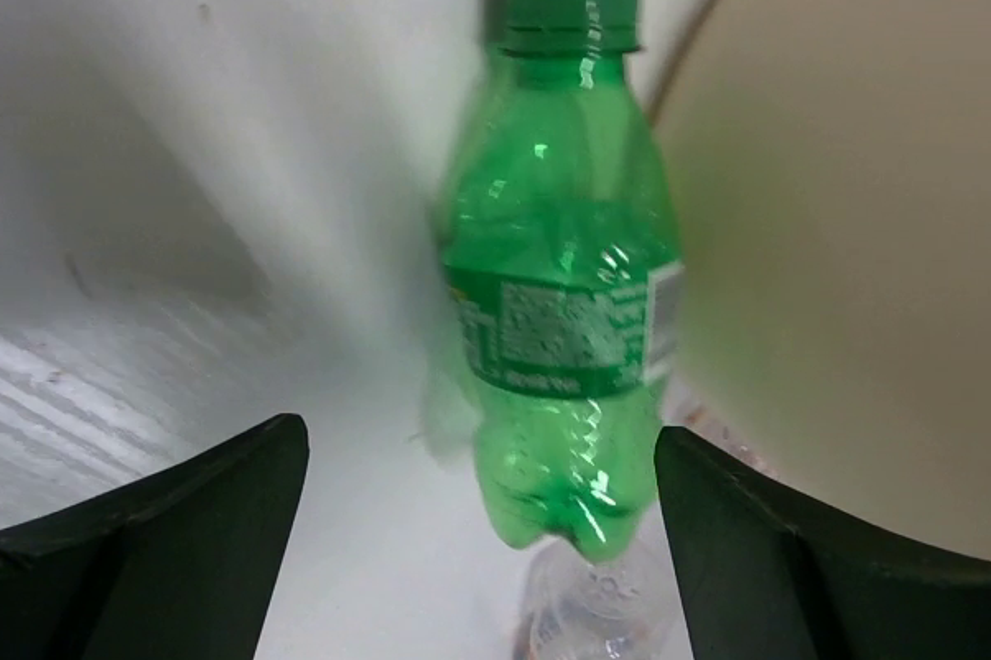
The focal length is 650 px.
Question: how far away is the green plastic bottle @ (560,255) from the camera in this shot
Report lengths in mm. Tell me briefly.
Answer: Maybe 143 mm.

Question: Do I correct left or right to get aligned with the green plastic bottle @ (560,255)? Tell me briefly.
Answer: Going by the photo, right.

